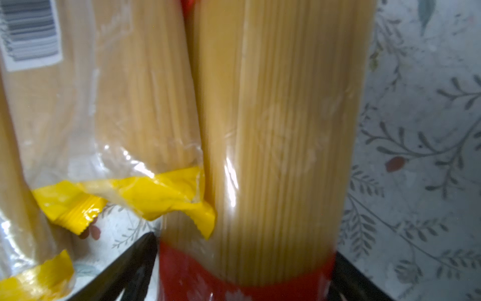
Relative to the gripper's current aim, how far over and up or down is the yellow-topped plastic spaghetti bag at pixel (99, 85)?
(A) right by 1.8 inches, up by 3.1 inches (B) left by 1.8 inches, down by 3.1 inches (C) left by 1.8 inches, up by 3.1 inches (D) right by 1.8 inches, down by 3.1 inches
(C)

